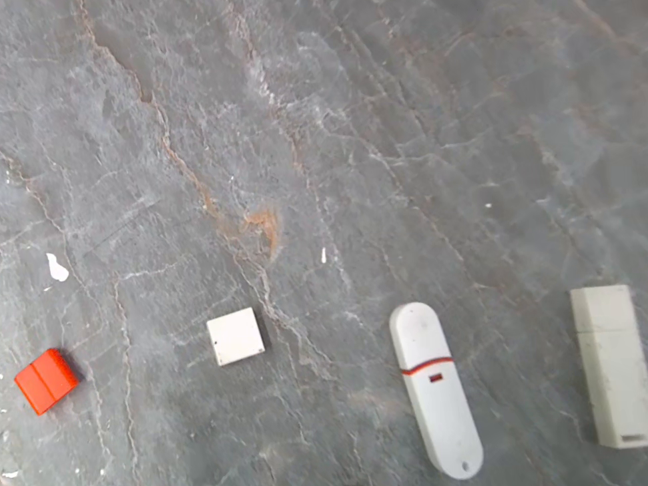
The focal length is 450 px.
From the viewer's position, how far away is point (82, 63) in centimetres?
16.9

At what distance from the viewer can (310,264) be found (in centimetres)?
18.4

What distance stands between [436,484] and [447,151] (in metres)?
0.12

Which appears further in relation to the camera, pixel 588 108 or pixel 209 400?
pixel 588 108

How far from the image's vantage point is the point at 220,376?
0.537 ft

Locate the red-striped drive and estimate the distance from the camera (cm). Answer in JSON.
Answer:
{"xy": [436, 390], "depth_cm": 18.1}

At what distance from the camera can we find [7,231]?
14.7 cm

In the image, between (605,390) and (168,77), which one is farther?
(605,390)

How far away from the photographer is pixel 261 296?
0.17 meters

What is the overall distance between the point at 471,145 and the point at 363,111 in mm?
47

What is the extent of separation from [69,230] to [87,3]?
0.305 ft

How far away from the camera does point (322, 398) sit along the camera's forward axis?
175mm

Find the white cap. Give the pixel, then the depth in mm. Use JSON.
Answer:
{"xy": [236, 337], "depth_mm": 161}

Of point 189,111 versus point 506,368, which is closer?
point 189,111

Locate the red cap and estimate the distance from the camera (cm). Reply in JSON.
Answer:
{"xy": [46, 381], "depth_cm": 13.6}

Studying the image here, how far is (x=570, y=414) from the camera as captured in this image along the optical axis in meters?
0.20

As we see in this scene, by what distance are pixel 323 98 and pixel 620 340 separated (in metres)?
0.14

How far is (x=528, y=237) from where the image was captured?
215 millimetres

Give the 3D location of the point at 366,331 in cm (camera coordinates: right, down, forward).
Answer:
(1.4, 3.2, 18.5)

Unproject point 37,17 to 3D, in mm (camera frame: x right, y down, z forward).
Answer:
(-119, -90, 167)
